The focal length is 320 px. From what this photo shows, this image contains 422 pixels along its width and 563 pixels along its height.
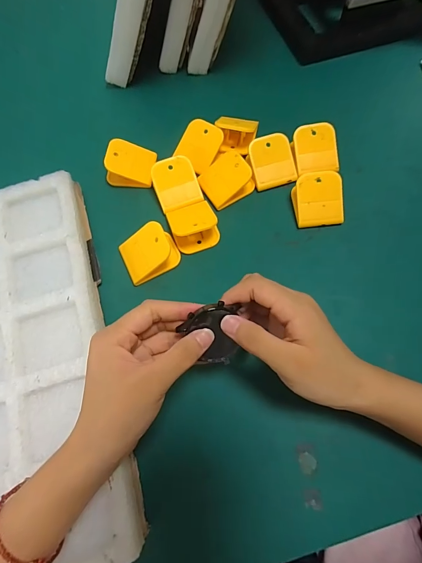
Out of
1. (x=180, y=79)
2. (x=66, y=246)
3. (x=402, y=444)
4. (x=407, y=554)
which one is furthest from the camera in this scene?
(x=180, y=79)

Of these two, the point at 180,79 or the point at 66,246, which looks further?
the point at 180,79

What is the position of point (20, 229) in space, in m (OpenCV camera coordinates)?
(-0.194, -0.053, 0.324)

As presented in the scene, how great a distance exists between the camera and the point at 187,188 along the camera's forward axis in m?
0.353

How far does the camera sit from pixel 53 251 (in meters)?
0.315

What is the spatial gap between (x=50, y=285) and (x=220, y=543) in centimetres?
26.2

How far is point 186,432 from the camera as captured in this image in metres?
0.276

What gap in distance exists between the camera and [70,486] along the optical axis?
19.5 cm

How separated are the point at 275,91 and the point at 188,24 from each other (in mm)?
142

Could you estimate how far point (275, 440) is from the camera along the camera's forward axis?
0.880 feet

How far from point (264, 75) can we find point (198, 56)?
0.307 ft

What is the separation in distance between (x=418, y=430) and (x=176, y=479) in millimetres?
190

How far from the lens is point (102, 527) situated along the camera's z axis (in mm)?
231

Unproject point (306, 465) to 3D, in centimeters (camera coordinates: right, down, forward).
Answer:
(7.8, 15.0, 26.0)

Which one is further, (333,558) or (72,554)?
(333,558)

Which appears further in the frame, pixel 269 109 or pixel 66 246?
pixel 269 109

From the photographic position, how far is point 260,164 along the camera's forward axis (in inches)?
13.97

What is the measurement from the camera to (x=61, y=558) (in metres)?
0.226

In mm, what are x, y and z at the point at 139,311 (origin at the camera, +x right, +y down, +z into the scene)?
(-51, 22, 228)

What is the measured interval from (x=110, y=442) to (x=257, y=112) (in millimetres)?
455

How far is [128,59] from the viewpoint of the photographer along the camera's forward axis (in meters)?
0.399

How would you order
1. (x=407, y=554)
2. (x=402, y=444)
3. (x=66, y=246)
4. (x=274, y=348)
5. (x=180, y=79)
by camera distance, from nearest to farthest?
1. (x=274, y=348)
2. (x=402, y=444)
3. (x=66, y=246)
4. (x=407, y=554)
5. (x=180, y=79)

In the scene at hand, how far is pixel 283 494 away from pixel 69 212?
323 millimetres
